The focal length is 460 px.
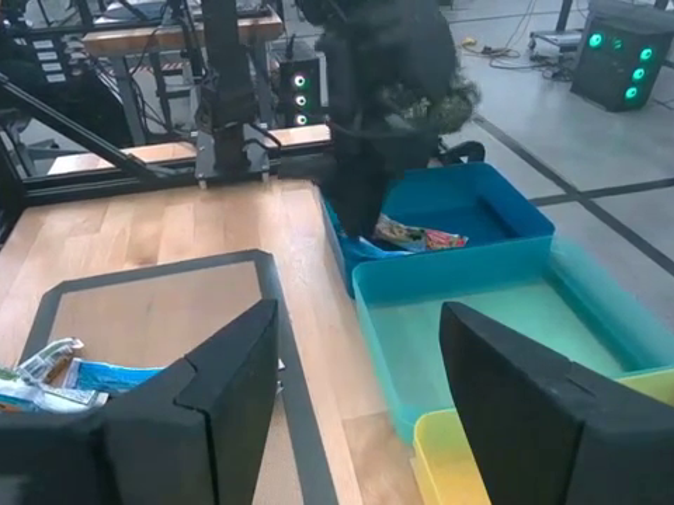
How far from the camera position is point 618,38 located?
3036mm

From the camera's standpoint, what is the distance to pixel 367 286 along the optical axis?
0.508 meters

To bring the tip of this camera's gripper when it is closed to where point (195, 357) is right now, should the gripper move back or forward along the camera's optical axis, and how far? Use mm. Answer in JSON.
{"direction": "back", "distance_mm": 35}

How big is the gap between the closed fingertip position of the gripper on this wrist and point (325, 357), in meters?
0.381

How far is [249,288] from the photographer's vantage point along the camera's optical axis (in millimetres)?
561

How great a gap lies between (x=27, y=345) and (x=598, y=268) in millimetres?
628

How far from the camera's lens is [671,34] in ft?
9.485

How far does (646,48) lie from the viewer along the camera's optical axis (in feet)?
9.536

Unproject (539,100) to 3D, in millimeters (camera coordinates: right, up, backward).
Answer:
(1452, 1097, -3304)

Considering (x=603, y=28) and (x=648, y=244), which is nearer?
(x=648, y=244)

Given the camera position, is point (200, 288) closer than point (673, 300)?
Yes

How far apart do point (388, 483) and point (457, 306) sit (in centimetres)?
32.9

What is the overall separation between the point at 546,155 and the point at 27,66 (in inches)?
102.91

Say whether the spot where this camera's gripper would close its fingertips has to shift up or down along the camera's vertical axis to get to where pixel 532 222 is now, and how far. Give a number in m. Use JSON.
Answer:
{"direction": "up", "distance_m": 0.055}

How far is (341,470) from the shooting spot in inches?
15.08

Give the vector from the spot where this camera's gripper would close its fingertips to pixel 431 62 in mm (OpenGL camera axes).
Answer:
(76, 180, -279)

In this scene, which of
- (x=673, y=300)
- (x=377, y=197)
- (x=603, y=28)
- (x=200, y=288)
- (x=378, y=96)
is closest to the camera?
(x=378, y=96)

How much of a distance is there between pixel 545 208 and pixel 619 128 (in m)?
1.194

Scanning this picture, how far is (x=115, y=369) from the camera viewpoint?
427 millimetres

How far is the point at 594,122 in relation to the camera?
297.8 cm

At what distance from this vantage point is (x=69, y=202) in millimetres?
728

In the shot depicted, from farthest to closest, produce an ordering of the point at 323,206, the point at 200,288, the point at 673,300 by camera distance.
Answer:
the point at 673,300 → the point at 323,206 → the point at 200,288

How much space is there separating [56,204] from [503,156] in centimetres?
239.6

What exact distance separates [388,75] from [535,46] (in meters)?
4.374

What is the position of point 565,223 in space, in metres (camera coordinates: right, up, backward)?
(1.030, 0.131, -2.097)

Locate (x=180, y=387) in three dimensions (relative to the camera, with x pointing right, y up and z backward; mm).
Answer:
(-23, -19, -64)

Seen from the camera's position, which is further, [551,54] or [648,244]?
[551,54]
